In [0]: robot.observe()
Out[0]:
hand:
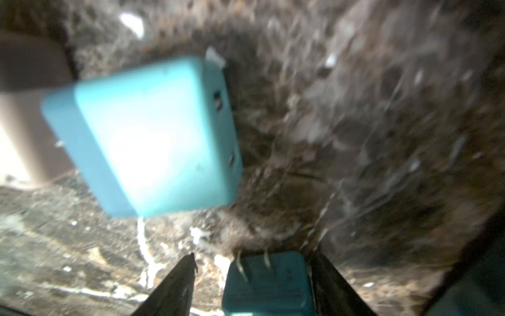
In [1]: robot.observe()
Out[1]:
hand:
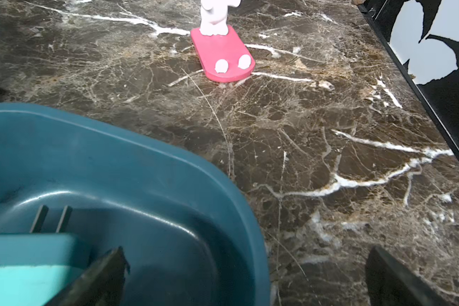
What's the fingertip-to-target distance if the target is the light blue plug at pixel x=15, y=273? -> 3.9 inches
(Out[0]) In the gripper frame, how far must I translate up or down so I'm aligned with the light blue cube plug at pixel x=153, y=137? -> up: 2.9 inches
